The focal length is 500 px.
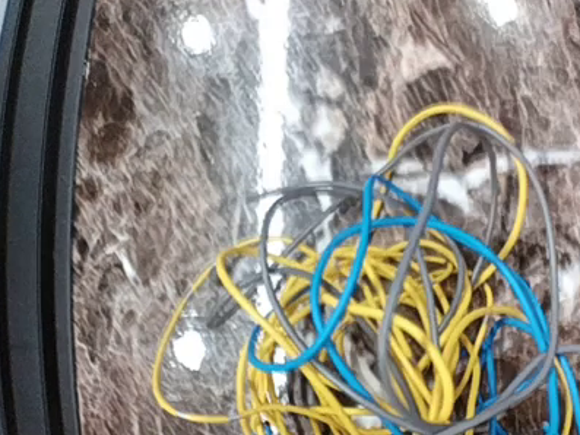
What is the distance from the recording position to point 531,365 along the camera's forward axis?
122 millimetres

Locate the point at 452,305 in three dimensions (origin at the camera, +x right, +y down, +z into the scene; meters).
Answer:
(0.044, 0.024, 0.129)

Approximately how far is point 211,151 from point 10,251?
0.10m

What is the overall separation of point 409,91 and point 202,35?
0.07 meters

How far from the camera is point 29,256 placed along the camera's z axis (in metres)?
0.18

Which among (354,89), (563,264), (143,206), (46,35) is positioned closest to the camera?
(563,264)

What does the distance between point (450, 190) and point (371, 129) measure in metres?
0.03

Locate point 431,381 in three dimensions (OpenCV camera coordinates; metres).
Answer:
(0.038, 0.044, 0.126)

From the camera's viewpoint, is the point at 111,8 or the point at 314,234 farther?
the point at 111,8

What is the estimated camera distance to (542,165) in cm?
12.9

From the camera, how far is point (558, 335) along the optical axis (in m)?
0.12

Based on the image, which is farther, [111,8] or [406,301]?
[111,8]

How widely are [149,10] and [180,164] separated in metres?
0.06

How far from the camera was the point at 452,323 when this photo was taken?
5.02 inches

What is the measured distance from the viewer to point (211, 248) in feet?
0.52

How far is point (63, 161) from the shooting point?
0.590 ft

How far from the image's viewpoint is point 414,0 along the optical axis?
0.14 metres

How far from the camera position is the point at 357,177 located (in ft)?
0.48

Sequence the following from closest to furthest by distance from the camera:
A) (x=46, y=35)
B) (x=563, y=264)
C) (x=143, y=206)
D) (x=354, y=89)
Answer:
(x=563, y=264) < (x=354, y=89) < (x=143, y=206) < (x=46, y=35)

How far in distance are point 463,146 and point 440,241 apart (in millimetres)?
28

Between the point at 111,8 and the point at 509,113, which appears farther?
the point at 111,8

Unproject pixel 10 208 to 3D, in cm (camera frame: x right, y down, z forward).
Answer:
(-11.7, -0.4, 18.8)

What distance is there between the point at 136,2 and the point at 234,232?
0.10 metres
